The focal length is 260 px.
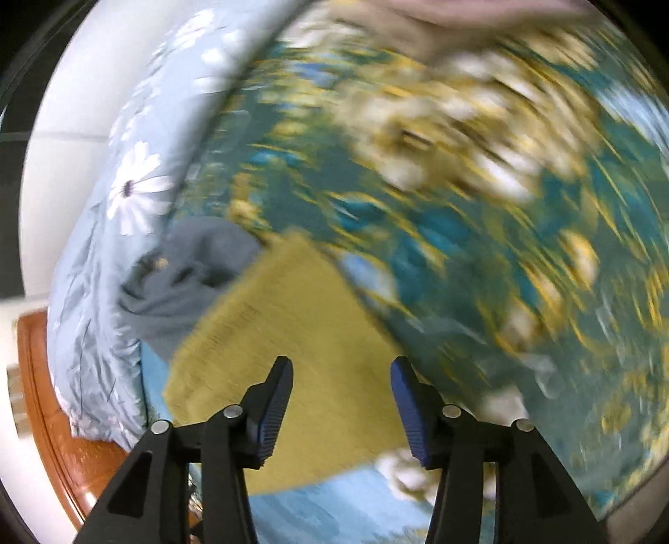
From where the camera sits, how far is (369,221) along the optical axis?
199 mm

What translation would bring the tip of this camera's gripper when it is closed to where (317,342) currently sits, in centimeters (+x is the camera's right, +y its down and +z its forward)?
(-2.0, 0.3, 7.8)

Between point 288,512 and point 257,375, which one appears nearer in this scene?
point 257,375

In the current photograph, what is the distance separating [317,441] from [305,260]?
0.565ft

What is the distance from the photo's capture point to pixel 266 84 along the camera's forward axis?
0.233 meters

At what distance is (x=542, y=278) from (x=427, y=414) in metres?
0.142

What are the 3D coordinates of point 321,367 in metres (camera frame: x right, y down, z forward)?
(-0.016, 0.061, 0.208)

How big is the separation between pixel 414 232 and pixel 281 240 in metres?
0.125

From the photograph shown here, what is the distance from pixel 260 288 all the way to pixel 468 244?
6.75 inches

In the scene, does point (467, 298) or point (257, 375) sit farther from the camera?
point (257, 375)

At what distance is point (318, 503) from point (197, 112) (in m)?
0.585

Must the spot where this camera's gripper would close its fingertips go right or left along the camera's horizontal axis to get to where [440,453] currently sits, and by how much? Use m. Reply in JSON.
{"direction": "right", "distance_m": 0.029}

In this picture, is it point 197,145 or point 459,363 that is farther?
point 197,145

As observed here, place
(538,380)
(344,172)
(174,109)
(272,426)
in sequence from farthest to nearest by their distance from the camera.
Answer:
(174,109) → (344,172) → (538,380) → (272,426)

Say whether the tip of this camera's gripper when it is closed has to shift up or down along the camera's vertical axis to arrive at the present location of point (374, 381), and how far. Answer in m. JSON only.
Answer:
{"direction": "down", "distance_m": 0.032}

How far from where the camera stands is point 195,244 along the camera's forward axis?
0.231 metres

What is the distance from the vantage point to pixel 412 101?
16.7cm

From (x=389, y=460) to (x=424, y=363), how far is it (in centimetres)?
10.3

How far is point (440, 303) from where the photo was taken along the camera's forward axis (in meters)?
0.180

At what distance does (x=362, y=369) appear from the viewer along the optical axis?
0.195 m

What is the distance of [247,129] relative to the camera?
24.9 cm

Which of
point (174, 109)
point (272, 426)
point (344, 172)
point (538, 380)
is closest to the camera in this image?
point (272, 426)

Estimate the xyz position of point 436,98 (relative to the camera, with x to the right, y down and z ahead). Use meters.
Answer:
(0.079, -0.161, 0.157)

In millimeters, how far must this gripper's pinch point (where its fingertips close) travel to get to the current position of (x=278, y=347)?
103

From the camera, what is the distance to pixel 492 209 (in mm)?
154

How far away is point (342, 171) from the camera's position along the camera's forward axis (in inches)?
8.02

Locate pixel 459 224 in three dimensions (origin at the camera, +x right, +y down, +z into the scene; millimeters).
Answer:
(85, -49, 167)
